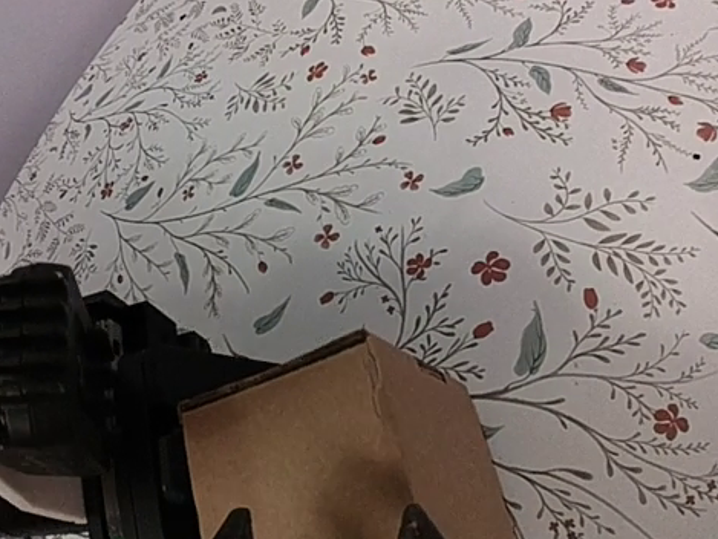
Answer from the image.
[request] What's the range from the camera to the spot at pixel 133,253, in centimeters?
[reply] 35.3 cm
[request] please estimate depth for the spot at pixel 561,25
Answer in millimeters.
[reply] 272 mm
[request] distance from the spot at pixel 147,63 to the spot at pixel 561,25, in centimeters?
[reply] 40.0 cm
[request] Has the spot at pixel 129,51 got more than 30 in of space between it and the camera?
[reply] no
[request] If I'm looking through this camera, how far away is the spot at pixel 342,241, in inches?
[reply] 10.9 in
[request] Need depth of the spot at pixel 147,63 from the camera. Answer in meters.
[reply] 0.477 m
